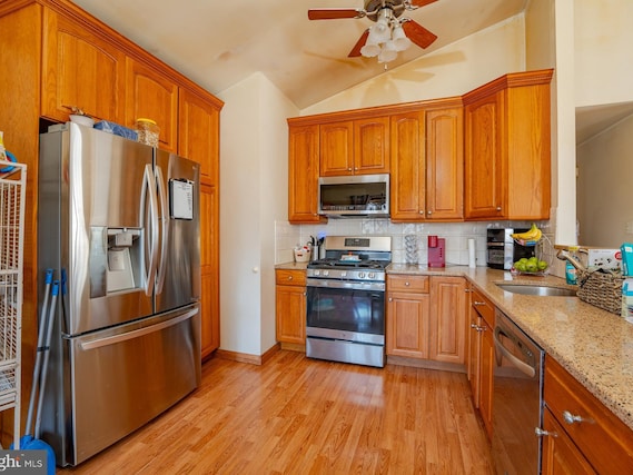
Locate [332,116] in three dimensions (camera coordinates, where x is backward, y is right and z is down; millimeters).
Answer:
(-3174, 168, -1273)

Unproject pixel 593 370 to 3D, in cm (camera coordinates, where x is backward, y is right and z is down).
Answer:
(-67, 63, 30)

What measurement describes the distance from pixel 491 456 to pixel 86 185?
2.54 meters

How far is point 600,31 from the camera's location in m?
2.20

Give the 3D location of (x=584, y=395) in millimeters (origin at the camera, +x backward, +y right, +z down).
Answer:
(-697, 636, 374)

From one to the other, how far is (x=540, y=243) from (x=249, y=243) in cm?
250

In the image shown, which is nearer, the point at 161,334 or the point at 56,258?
the point at 56,258

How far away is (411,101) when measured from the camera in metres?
3.04

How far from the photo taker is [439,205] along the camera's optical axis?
9.41 feet

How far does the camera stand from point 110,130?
171 cm

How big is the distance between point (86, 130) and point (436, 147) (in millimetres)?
2670

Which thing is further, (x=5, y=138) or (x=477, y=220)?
(x=477, y=220)

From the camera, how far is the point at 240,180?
286 cm

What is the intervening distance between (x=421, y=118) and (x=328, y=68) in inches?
40.8

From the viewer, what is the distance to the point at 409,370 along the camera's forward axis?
8.71 feet

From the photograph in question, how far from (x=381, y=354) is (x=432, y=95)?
2681mm

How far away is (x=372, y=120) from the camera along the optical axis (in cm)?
306

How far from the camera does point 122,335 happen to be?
1.70 metres

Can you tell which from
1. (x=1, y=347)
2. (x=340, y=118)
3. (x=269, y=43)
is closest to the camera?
(x=1, y=347)

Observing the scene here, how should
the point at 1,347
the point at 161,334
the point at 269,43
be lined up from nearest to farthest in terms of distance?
the point at 1,347
the point at 161,334
the point at 269,43

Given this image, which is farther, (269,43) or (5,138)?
(269,43)

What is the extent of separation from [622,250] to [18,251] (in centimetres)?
265

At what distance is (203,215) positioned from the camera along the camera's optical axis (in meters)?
2.69
